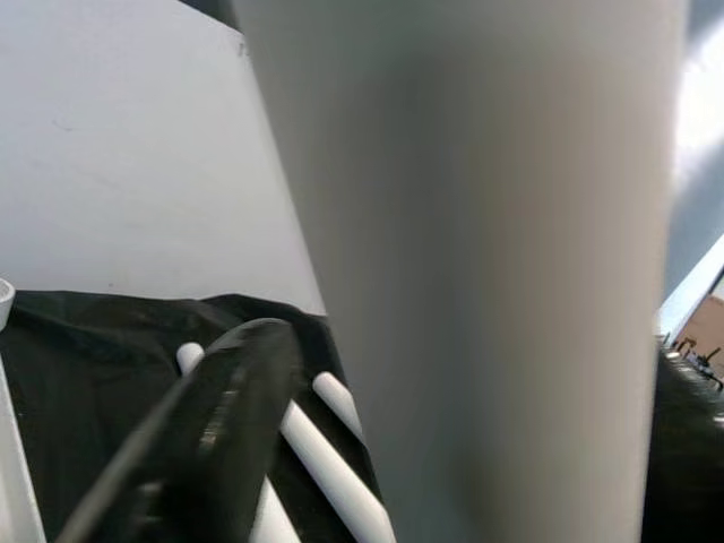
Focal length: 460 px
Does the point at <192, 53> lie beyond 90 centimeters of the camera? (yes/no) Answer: no
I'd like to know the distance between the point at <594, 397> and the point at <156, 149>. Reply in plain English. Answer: 58.8 centimeters or so.
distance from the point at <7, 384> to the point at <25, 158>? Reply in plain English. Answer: I get 22.7 centimeters.
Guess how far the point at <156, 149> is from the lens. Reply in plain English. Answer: Estimated at 54.4 centimeters.
